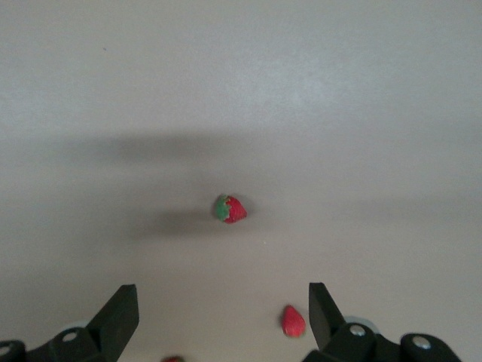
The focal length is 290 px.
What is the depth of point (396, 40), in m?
0.300
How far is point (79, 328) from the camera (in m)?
0.111
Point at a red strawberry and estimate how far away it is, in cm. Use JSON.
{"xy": [294, 324], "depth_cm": 36.5}
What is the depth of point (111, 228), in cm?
34.4
